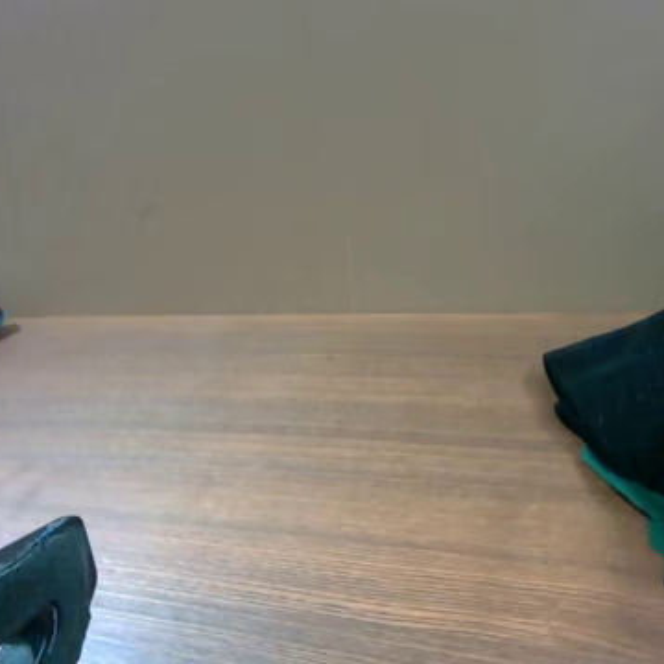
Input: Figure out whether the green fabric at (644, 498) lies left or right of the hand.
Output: The green fabric at (644, 498) lies to the gripper's right.
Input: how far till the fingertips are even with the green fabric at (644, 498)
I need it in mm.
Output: Moving straight along its axis, the tool tip reaches the level of the green fabric at (644, 498) after 204 mm.
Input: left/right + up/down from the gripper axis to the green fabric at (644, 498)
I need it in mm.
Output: To line the gripper up with the green fabric at (644, 498) in its own frame, it should move 144 mm right and 162 mm down.
